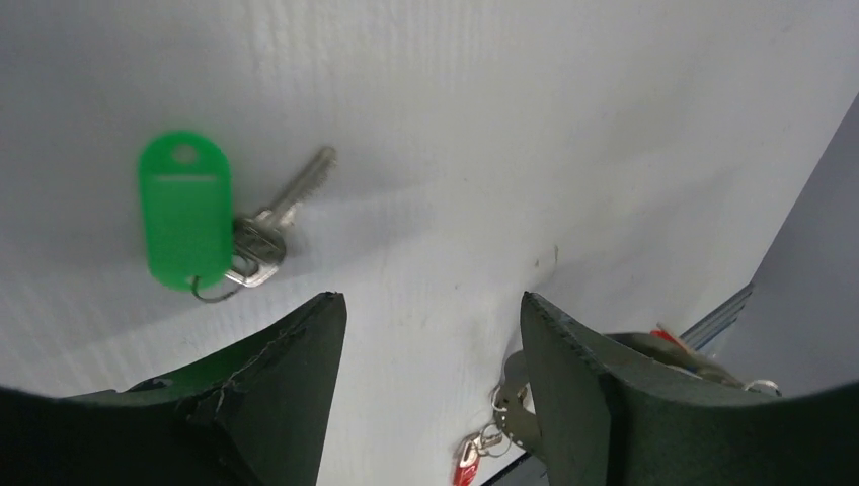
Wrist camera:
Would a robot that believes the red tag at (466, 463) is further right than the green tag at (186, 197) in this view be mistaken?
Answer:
no
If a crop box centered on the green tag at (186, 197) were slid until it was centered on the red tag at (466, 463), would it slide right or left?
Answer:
right
